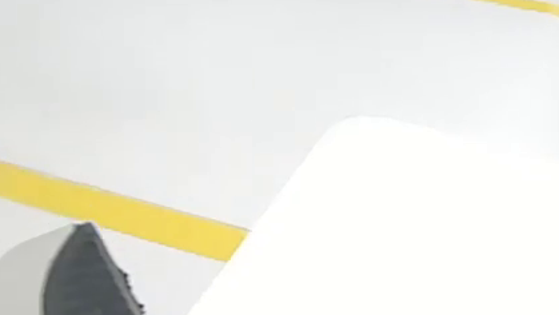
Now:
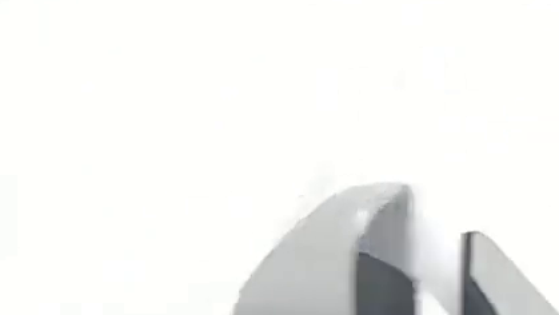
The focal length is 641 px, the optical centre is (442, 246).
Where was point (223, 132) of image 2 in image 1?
out of view
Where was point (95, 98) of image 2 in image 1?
out of view
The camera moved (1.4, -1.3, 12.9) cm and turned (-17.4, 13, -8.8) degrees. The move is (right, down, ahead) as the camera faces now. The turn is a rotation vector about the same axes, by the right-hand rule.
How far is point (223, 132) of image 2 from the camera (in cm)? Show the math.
Match in image 1: out of view, so can't triangulate
Estimated depth ≈ 32.4 cm
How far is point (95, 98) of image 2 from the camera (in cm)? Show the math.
Match in image 1: out of view, so can't triangulate
Estimated depth ≈ 30.7 cm
